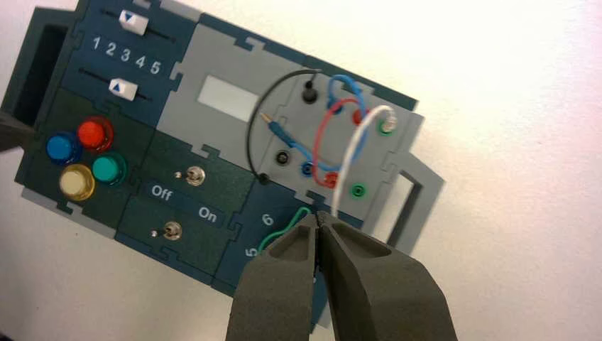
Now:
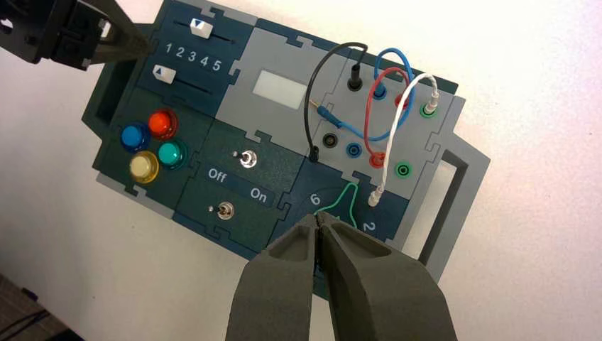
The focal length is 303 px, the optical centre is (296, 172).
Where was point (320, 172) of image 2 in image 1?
[272, 191]
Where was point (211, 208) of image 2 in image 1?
[156, 228]
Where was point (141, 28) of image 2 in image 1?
[60, 16]
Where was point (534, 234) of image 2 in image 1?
[482, 239]
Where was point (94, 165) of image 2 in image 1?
[17, 179]
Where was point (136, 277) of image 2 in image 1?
[84, 286]
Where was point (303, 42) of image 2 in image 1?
[253, 45]
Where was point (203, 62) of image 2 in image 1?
[139, 63]
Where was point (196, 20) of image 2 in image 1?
[126, 14]
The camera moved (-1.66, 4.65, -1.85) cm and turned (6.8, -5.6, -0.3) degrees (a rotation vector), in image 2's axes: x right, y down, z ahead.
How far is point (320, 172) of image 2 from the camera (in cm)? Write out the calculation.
Match in image 1: (272, 191)
Lens distortion: small
With the camera's turn undone = (272, 191) rotated by (-6.8, 5.6, 0.3) degrees = (301, 227)
Disparity in y = 227 - 172 = 55 px
Pixels from centre = 227 - 172 = 55 px
Depth = (focal length * move down - pixels from centre * move ahead) / disparity = (303 * 4.65 - 55 * (-1.85)) / 55 = (1408.95 - (-101.75)) / 55 = 1510.7 / 55 = 27.5 cm
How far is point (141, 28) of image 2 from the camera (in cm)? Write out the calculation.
Match in image 1: (60, 16)
Lens distortion: small
With the camera's turn undone = (60, 16) rotated by (-6.8, 5.6, 0.3) degrees = (115, 66)
Disparity in y = 66 - 28 = 38 px
Pixels from centre = 66 - 172 = -106 px
Depth = (focal length * move down - pixels from centre * move ahead) / disparity = (303 * 4.65 - (-106) * (-1.85)) / 38 = (1408.95 - 196.1) / 38 = 1212.85 / 38 = 31.9 cm
